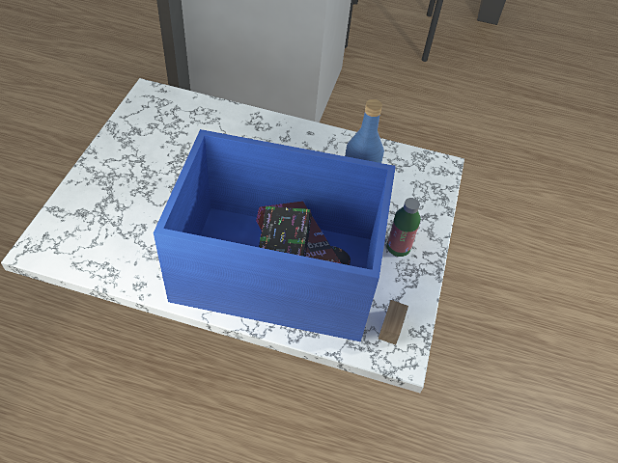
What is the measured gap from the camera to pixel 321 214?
4.188ft

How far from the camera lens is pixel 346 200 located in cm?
122.7

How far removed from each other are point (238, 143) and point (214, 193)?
17.0 centimetres

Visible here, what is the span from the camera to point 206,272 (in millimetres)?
1073

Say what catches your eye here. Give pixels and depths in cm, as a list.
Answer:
- box [286,230]: 110.7 cm
- bottle [404,228]: 121.5 cm
- block [393,322]: 114.4 cm

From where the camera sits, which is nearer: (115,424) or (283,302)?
(283,302)

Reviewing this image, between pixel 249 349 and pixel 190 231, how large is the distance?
0.765 m

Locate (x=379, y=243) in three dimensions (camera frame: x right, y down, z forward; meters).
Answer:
(0.120, 0.020, 1.029)

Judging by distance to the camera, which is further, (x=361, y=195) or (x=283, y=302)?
(x=361, y=195)

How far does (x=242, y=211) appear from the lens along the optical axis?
131.9 centimetres

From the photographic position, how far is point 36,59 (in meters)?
2.650

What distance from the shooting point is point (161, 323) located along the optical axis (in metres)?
1.904

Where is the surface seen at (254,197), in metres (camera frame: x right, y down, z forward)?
(-0.114, -0.072, 1.274)

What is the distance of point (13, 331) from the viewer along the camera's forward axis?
185.2cm

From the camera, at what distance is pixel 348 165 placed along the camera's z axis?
1150 mm

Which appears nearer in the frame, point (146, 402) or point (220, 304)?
point (220, 304)

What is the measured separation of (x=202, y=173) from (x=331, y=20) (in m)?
1.200

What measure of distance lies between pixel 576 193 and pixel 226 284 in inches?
69.87
